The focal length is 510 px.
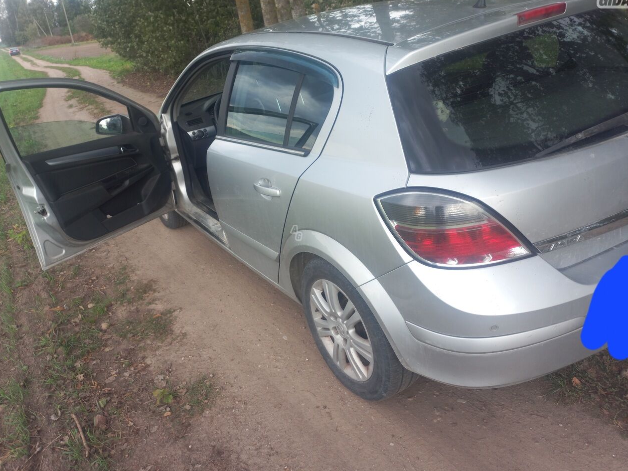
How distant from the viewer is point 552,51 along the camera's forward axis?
230 centimetres

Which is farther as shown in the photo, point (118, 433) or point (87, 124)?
point (87, 124)

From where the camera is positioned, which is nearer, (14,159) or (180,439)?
(180,439)

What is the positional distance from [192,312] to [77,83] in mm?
1846

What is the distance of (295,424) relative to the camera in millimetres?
2793

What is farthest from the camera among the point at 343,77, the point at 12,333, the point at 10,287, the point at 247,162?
the point at 10,287

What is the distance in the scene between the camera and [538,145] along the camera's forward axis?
209 cm

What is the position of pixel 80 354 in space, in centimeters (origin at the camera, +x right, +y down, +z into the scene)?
(-164, 83, 356)

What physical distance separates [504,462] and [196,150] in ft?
11.1

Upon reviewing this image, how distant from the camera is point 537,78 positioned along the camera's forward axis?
2.25 meters

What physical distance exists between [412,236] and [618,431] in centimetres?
140

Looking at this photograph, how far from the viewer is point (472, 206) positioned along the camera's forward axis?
2006 millimetres

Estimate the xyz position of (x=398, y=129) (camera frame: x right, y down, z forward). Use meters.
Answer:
(0.36, -0.45, 2.19)

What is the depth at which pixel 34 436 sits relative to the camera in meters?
2.89

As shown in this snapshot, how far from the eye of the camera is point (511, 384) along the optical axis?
7.11ft

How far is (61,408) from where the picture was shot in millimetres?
3053

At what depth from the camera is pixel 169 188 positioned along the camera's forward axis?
4.32 metres

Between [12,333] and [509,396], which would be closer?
[509,396]

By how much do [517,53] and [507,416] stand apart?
1761 mm

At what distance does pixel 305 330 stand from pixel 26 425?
179cm

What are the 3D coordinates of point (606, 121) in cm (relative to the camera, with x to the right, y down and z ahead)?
(123, -48, 220)

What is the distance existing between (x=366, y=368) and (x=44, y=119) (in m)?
13.5

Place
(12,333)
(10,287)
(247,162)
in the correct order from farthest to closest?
(10,287)
(12,333)
(247,162)
